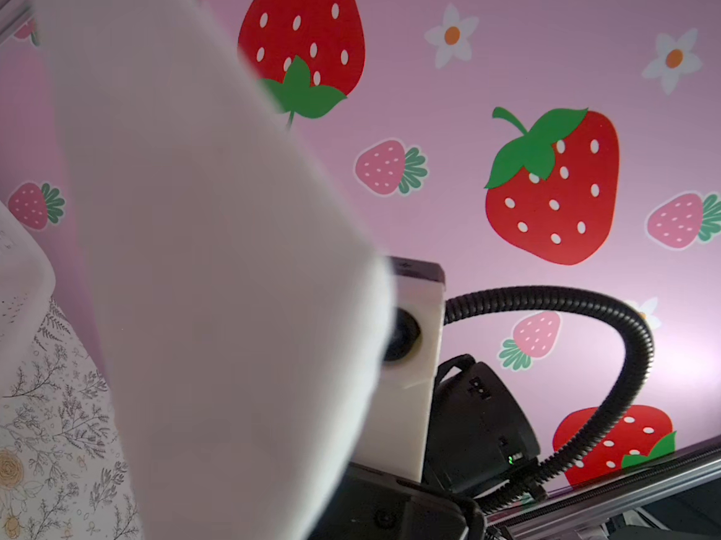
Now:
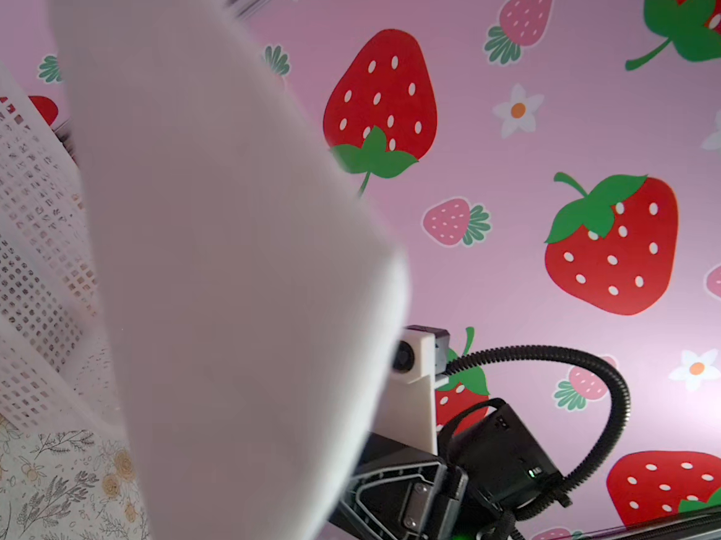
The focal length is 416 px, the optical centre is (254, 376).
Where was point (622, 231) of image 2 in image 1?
[564, 173]
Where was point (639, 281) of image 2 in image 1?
[581, 227]
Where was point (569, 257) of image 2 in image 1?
[510, 203]
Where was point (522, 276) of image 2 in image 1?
[462, 227]
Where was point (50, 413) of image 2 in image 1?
out of view
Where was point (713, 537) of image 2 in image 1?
[653, 491]
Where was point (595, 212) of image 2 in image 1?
[536, 152]
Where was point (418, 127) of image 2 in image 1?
[345, 57]
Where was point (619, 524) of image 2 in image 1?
[565, 485]
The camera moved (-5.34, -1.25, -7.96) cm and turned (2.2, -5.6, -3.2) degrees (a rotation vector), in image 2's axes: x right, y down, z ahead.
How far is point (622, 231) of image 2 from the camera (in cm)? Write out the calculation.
In image 1: (564, 173)
Lens distortion: small, but non-square pixels can throw off triangulation
Depth: about 59.1 cm
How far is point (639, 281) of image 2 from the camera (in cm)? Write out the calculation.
In image 1: (581, 227)
Lens distortion: small, but non-square pixels can throw off triangulation
Depth: about 60.1 cm
